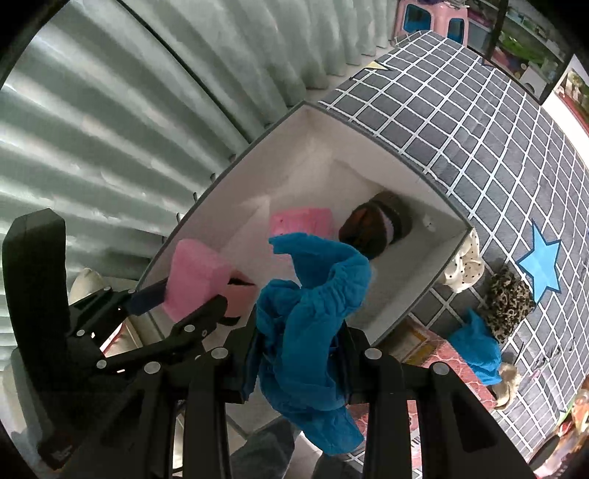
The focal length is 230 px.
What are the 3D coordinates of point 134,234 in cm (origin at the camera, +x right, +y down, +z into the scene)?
(-70.2, -7.4, 79.6)

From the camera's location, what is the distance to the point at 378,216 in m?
0.193

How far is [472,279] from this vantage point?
188 mm

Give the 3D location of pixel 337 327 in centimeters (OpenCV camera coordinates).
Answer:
(1.5, 2.9, 8.2)

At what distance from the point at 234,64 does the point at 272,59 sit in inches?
6.34

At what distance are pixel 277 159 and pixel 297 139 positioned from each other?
3.4 cm

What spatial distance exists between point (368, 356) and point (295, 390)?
3.1 cm

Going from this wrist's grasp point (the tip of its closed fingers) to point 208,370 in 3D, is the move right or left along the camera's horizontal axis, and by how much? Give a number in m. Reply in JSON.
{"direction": "left", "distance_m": 0.031}

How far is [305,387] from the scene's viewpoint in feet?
0.248

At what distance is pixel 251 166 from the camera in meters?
0.223

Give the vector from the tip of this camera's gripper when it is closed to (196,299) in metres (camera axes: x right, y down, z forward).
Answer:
(-0.074, -0.002, 0.022)

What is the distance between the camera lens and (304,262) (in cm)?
10.2

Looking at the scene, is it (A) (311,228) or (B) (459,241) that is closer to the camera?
(B) (459,241)

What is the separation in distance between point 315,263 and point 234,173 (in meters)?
0.155

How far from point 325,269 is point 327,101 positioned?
0.313 metres

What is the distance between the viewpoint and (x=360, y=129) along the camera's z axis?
7.12 inches

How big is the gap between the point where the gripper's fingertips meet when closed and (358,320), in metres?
0.132

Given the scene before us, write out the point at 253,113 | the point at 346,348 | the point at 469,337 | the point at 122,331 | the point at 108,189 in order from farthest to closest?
1. the point at 253,113
2. the point at 108,189
3. the point at 122,331
4. the point at 469,337
5. the point at 346,348

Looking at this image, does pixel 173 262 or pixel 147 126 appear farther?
pixel 147 126

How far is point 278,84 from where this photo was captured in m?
0.744

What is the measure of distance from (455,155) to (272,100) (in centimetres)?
77.3

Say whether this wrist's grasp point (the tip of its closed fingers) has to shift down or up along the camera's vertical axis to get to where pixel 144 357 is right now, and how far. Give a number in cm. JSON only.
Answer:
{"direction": "down", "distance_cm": 2.2}

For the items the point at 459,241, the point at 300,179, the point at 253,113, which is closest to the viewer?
the point at 459,241

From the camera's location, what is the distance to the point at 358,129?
181 millimetres

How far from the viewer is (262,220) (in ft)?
0.956

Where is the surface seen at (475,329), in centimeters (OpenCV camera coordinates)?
(19.3, 8.4, 17.8)

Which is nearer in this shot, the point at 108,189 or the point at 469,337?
the point at 469,337
